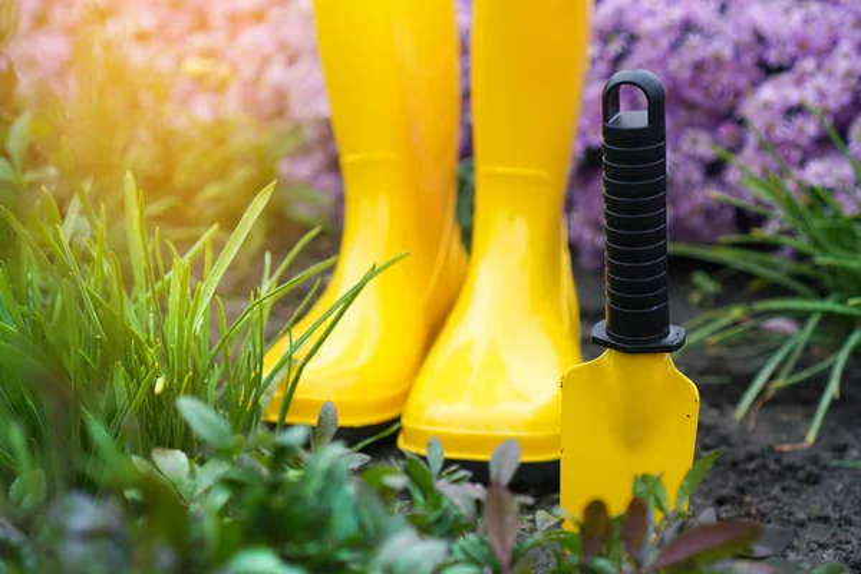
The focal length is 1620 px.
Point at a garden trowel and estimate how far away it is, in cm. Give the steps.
Location: (633, 329)
Edges: (616, 514), (642, 71)
Size in the image = √((642 - 616)² + (514 - 71)²) = 444 px
Real size ≈ 21.6 cm
Depth = focal length · real size / size in the image = 1620 · 21.6 / 444 = 78.8 cm
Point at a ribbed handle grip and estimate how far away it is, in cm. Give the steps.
Location: (636, 220)
Edges: (633, 71), (639, 352)
Size in the image = √((639 - 633)² + (352 - 71)²) = 281 px
Real size ≈ 13.0 cm
Depth = focal length · real size / size in the image = 1620 · 13.0 / 281 = 74.9 cm
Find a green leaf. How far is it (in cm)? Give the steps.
Location: (231, 250)
Edges: (193, 325), (271, 182)
Size in the image = √((271 - 193)² + (325 - 182)²) = 163 px
Real size ≈ 8.3 cm
Depth = focal length · real size / size in the image = 1620 · 8.3 / 163 = 82.5 cm
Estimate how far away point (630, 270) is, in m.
0.755
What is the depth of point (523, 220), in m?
1.018
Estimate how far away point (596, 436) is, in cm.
80.5
